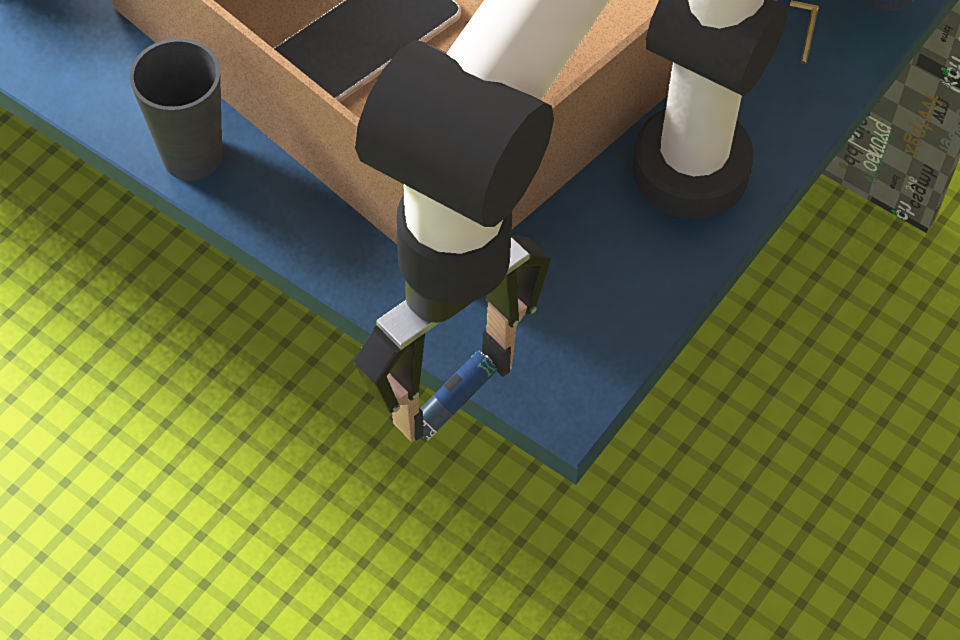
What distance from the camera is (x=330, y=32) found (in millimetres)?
1561

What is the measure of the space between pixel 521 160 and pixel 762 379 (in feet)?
3.874

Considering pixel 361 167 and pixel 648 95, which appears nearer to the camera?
pixel 361 167

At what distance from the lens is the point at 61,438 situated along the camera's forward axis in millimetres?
2049

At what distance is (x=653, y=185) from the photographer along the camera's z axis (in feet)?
4.795

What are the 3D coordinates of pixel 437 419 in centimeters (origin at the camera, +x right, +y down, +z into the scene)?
(-2.7, 6.4, 118.8)

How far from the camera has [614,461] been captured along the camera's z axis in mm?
2040

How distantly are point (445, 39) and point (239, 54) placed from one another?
0.200 m

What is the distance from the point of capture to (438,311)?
1065 millimetres

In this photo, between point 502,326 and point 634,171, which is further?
point 634,171

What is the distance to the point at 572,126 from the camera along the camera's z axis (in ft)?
4.709

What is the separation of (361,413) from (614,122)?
0.675m

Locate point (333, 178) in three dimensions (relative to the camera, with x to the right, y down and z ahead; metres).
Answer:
(-0.116, -0.112, 1.474)

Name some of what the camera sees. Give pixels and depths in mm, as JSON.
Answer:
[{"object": "cup", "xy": [181, 84], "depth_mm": 1470}, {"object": "phone", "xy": [363, 39], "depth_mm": 1557}]

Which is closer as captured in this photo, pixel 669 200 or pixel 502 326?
pixel 502 326

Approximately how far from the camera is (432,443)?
80.68 inches

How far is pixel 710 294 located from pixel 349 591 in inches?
26.68

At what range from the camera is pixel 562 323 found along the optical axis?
56.30 inches
